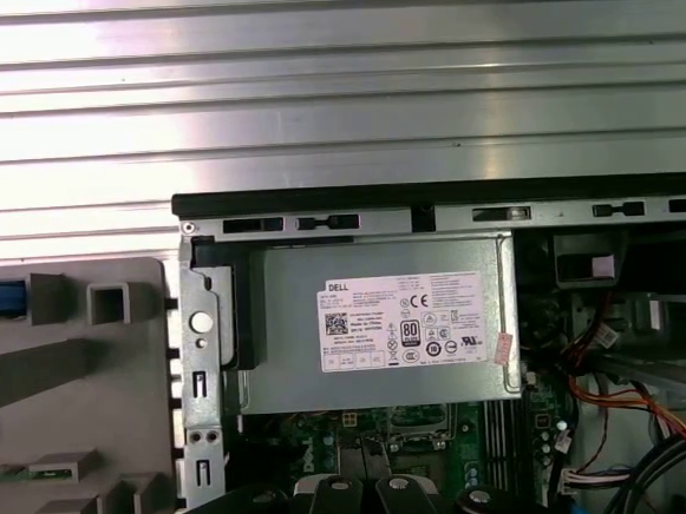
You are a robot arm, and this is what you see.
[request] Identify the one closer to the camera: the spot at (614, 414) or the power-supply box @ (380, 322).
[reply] power-supply box @ (380, 322)
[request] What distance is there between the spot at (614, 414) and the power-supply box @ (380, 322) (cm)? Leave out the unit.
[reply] 25.1
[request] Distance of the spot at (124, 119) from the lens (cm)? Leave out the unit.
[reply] 37.4
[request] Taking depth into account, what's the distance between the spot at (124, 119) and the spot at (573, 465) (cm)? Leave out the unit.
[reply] 44.2
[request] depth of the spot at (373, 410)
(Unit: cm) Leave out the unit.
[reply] 35.0
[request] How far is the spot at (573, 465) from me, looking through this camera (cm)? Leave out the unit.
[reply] 34.9
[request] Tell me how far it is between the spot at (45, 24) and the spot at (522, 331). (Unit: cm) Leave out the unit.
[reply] 45.3
